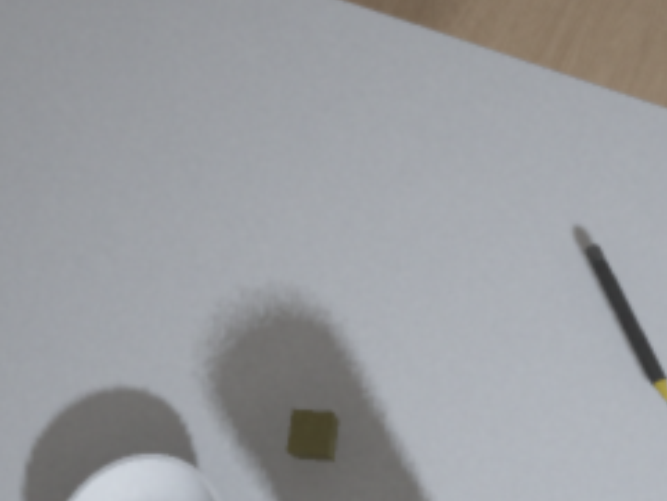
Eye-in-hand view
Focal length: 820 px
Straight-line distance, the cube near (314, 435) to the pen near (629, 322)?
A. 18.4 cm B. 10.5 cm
A
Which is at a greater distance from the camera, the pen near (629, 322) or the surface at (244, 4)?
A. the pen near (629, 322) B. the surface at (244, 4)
B
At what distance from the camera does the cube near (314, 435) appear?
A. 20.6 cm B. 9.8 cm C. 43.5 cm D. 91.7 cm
C
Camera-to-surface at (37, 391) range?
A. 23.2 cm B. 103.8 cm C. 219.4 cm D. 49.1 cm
D
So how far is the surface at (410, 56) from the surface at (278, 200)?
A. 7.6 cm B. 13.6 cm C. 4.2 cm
B
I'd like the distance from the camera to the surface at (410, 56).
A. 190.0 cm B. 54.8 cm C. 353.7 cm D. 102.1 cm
B
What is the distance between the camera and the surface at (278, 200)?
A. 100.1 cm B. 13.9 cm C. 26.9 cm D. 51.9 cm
D
